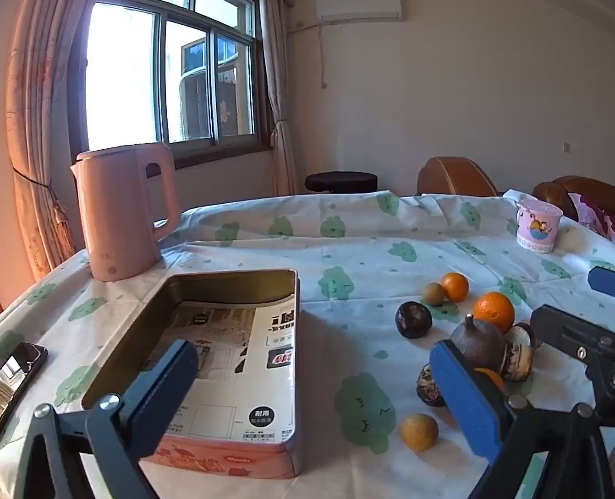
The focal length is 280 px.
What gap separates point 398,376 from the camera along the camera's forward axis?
0.668 ft

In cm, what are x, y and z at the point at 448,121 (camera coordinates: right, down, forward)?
(126.7, -117.6, 211.7)

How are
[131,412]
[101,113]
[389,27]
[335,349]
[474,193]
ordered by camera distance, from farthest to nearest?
[389,27]
[474,193]
[101,113]
[335,349]
[131,412]

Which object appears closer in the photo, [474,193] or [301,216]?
[301,216]

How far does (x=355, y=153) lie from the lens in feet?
8.230

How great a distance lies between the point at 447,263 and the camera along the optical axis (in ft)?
1.245

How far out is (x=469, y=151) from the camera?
2156 mm

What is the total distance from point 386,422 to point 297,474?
0.238ft

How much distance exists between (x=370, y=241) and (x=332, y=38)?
8.530 ft

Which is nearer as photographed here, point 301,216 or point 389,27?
point 301,216

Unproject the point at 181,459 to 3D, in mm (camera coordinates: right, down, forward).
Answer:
(-79, 128, 123)

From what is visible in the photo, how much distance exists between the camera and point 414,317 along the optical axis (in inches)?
9.64

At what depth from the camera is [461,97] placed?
198.7 cm

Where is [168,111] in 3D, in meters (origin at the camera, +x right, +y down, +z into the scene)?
(-0.817, -0.820, 1.361)

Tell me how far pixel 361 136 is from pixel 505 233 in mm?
2205

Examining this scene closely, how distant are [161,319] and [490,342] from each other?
31.2 cm

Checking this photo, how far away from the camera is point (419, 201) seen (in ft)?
1.729

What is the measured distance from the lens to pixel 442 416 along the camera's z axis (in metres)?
0.159

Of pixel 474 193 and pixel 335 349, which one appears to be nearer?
pixel 335 349

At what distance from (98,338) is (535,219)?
69.7 centimetres

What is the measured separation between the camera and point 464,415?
0.221 feet

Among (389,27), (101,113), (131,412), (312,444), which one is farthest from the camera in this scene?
(389,27)

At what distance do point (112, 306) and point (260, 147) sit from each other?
215.1cm
